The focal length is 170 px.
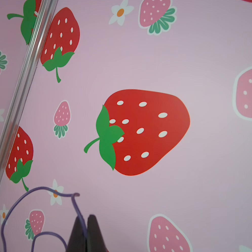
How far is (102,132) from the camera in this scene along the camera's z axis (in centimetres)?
38.8

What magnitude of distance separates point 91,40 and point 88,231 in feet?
1.490

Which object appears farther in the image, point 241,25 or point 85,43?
point 85,43

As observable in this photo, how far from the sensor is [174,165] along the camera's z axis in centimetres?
31.7

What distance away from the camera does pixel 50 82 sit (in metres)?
0.491

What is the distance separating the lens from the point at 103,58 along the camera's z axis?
1.370 ft

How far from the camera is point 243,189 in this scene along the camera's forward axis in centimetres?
27.7

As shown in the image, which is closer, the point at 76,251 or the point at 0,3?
the point at 76,251

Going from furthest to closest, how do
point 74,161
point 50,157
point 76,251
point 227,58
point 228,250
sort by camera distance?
point 50,157
point 74,161
point 227,58
point 228,250
point 76,251

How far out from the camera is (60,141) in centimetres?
44.0

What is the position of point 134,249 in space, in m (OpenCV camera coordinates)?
(0.012, 0.211, 0.320)

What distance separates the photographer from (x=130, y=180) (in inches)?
13.55

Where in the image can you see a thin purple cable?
[41, 187]

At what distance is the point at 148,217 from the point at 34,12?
0.623m

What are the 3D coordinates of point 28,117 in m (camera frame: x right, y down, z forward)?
(-0.328, -0.028, 0.516)

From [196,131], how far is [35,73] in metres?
0.500

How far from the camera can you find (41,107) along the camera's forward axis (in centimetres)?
49.2

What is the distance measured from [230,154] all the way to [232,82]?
101mm
